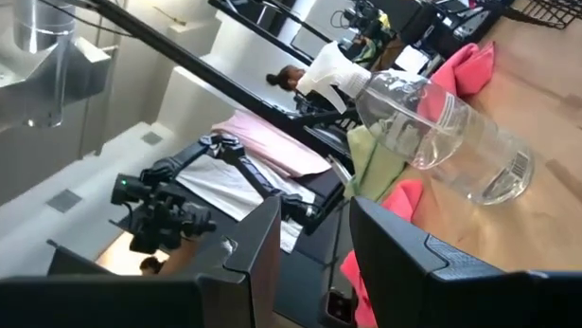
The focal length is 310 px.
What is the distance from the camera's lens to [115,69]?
3127mm

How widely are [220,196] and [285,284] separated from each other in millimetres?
1104

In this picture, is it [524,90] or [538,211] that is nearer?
[538,211]

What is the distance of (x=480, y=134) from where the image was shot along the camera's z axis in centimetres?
30.9

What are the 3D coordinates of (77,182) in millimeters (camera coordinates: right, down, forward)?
(-2134, 184, 3077)

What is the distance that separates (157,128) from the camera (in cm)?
397.1

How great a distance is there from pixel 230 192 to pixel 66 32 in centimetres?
195.7

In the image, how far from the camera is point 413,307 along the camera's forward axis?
6.6cm

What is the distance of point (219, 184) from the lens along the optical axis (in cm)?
335.3

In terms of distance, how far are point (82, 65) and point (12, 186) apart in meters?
1.243

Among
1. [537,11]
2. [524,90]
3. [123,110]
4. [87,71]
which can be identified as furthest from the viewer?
[123,110]

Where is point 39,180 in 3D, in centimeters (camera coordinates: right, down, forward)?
(-240.7, 15.8, 294.7)

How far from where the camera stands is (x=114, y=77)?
10.368 feet

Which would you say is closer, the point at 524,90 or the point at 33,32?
the point at 524,90

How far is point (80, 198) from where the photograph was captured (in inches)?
117.13

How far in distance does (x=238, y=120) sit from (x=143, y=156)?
3.857 ft

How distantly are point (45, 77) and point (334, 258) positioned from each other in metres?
3.037

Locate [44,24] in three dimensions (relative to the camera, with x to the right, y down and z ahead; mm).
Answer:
(-1738, -982, 2159)

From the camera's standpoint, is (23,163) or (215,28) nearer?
(23,163)

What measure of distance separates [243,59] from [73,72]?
1691 millimetres

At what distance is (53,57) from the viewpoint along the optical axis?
7.565ft

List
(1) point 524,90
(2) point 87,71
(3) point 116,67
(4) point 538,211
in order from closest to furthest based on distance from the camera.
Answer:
(4) point 538,211 < (1) point 524,90 < (2) point 87,71 < (3) point 116,67

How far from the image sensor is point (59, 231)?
2702 millimetres
